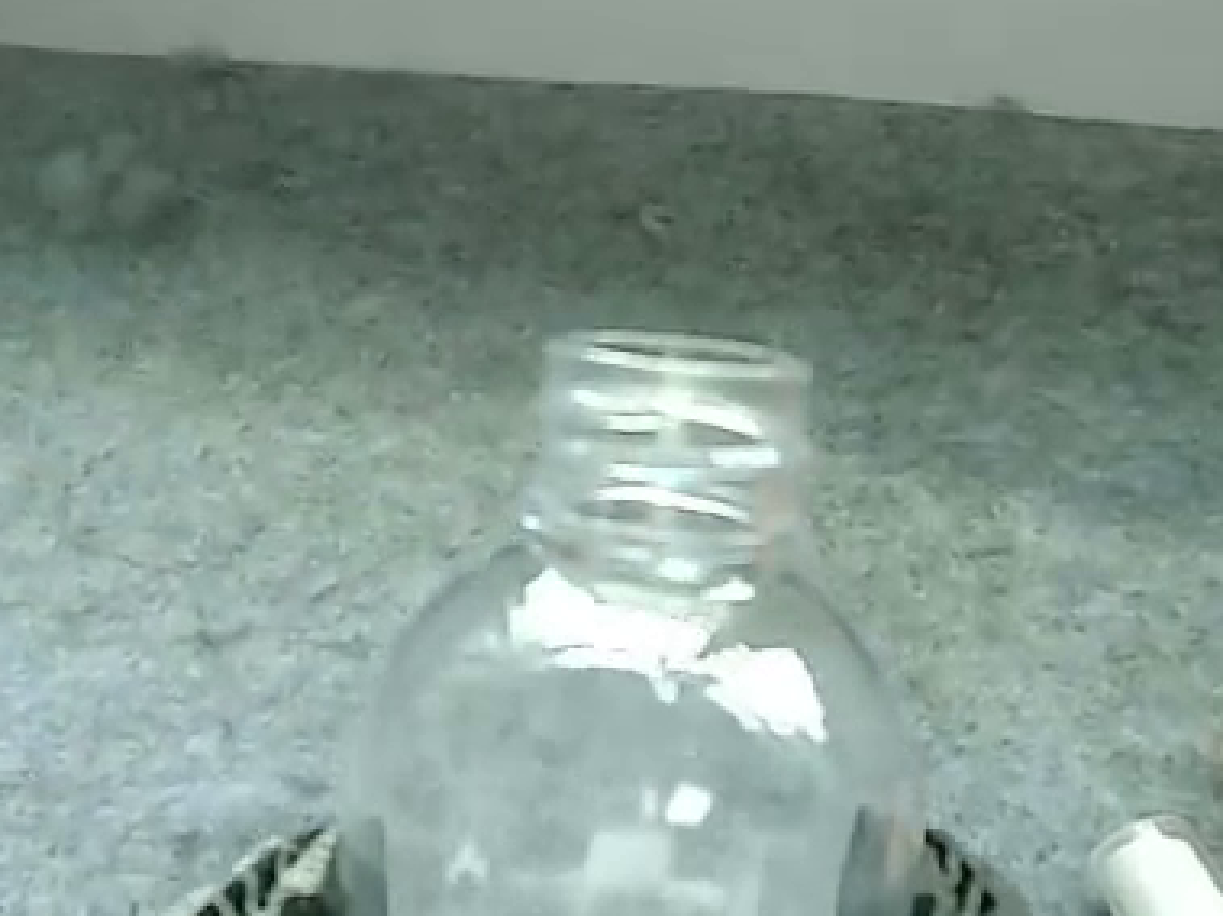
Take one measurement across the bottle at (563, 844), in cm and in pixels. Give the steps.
True size ≈ 5.2 cm
Edges: (342, 826), (911, 874)
Size in the image = √((911 - 342)² + (874 - 826)²) = 571 px
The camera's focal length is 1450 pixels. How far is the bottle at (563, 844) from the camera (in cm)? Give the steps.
Depth = focal length × true size / size in the image = 1450 × 5.2 / 571 = 13.2 cm
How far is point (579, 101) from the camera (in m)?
0.429
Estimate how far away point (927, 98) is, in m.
0.417
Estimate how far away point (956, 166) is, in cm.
39.1
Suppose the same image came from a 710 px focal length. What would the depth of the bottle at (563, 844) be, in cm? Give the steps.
Depth = focal length × true size / size in the image = 710 × 5.2 / 571 = 6.5 cm
